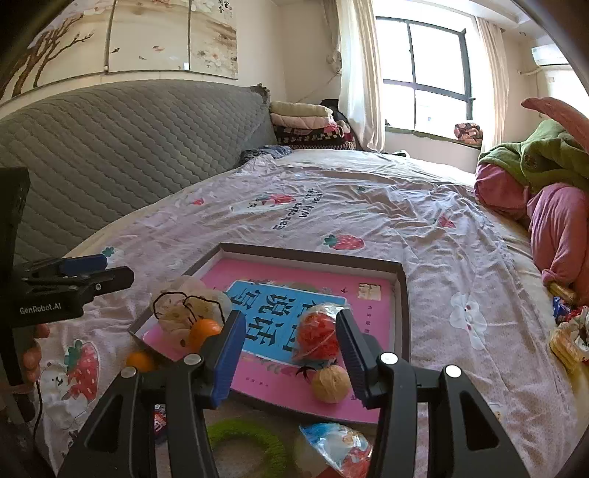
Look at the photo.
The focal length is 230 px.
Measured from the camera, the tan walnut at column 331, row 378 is 163 millimeters away.
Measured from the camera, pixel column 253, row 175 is 847 millimeters away.
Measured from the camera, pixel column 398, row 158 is 1271 millimeters away.
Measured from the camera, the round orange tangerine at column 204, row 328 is 207 millimeters away.
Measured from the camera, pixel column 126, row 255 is 408 millimeters away.
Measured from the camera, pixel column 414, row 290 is 290 millimeters away.
